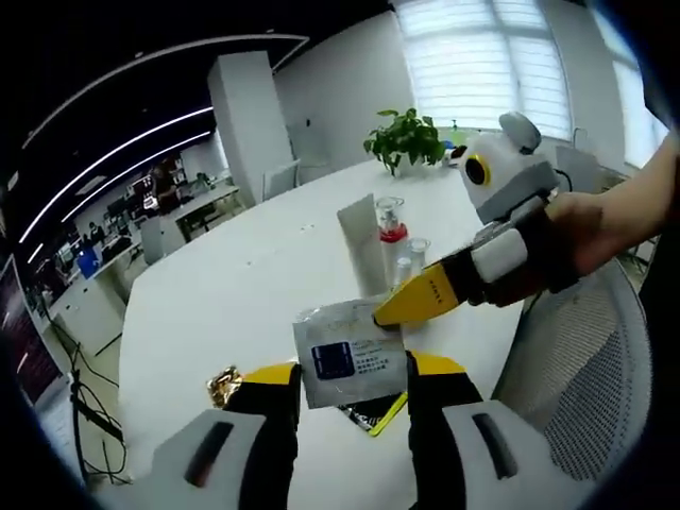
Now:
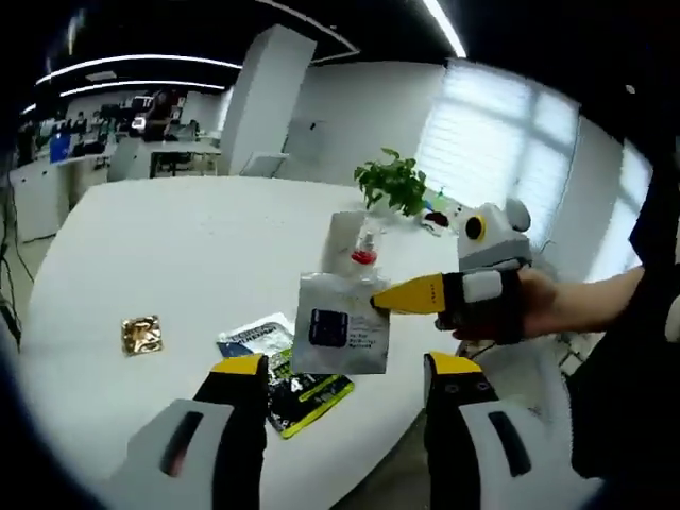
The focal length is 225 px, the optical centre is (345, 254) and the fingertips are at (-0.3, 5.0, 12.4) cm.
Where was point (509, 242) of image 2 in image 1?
[521, 176]
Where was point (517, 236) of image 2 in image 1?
[529, 161]
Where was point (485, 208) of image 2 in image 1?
[479, 144]
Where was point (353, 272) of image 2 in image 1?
[387, 255]
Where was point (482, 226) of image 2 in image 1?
[484, 167]
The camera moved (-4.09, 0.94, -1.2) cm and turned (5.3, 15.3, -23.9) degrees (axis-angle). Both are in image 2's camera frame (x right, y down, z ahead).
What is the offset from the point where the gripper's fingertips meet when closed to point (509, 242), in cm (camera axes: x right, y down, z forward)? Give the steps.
Match in image 1: (521, 176)
Lens distortion: too large to triangulate
Depth by eye: about 17.1 cm
Right of the camera: about 15.5 cm
Down from the camera: about -1.1 cm
From the fingertips = (right, down, depth) - fingertips = (15.5, -1.1, 17.1) - (-0.3, 5.0, 12.4) = (15.8, -6.1, 4.7) cm
Between the fingers? no
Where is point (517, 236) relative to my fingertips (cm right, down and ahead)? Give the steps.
Match in image 1: (529, 161)
Lens distortion: too large to triangulate
Depth by eye: about 17.3 cm
Right of the camera: about 17.0 cm
Down from the camera: about -1.8 cm
From the fingertips = (right, down, depth) - fingertips = (17.0, -1.8, 17.3) - (-0.3, 5.0, 12.4) = (17.3, -6.8, 4.9) cm
Between the fingers? no
